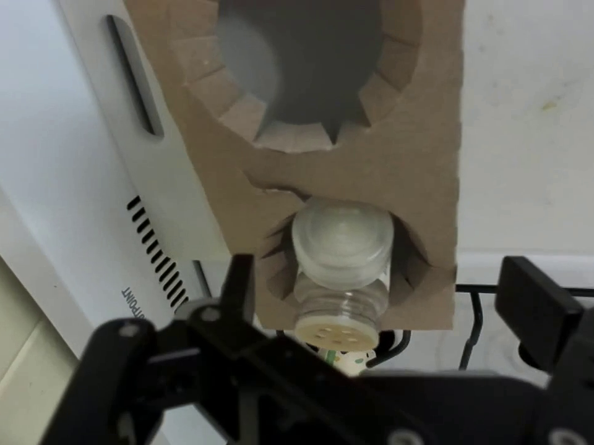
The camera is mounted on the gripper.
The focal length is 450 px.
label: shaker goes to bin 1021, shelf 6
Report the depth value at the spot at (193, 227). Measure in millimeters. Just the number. 329
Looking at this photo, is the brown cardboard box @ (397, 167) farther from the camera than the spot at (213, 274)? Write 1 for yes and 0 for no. 0
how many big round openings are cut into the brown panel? two
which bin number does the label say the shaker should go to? bin 1021
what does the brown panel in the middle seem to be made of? it looks like it's made of cardboard.
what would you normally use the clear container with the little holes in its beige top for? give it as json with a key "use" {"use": "sprinkling salt or seasoning"}
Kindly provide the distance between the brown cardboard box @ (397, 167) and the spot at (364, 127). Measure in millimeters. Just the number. 21
